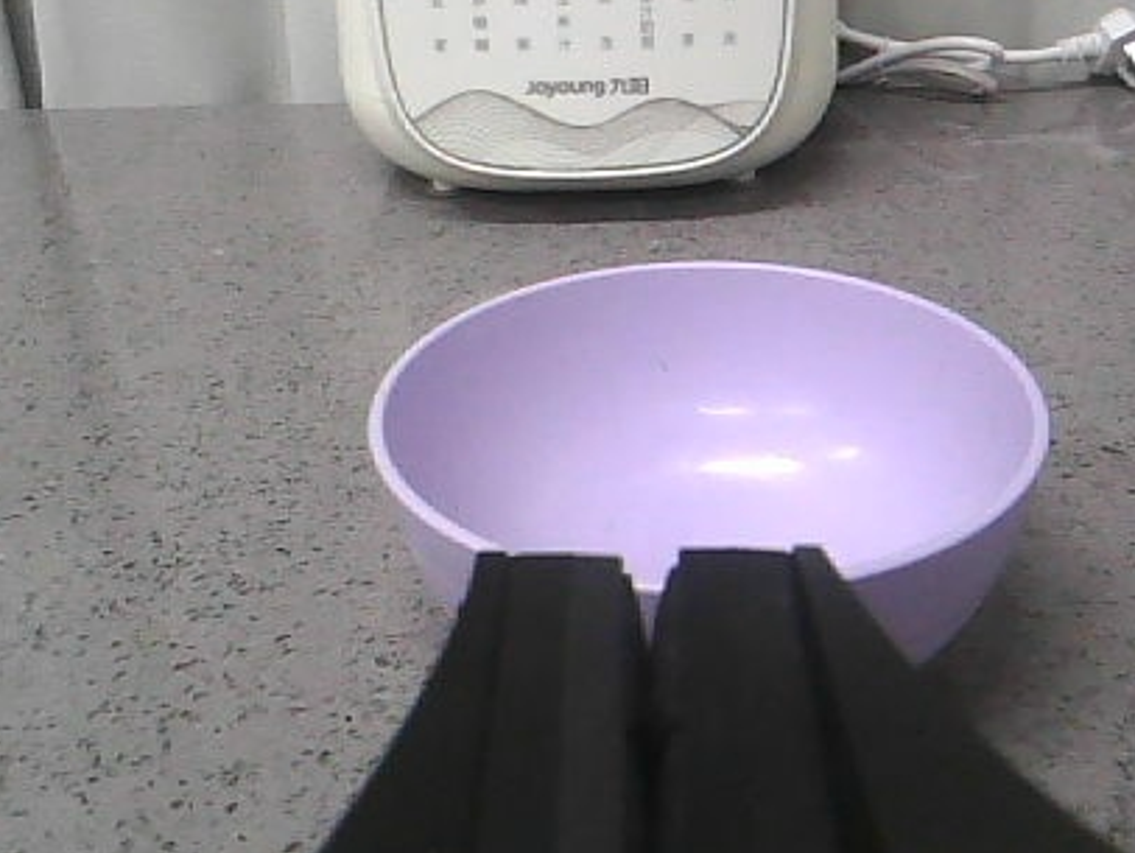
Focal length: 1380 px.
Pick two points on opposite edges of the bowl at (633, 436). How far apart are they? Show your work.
Actual span ≈ 12.7 cm
Opposite edges: (374, 405), (1031, 484)
Apparent span = √((1031 - 374)² + (484 - 405)²) = 662 px
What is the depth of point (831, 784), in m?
0.083
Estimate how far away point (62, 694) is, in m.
0.289
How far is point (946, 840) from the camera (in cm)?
7.4
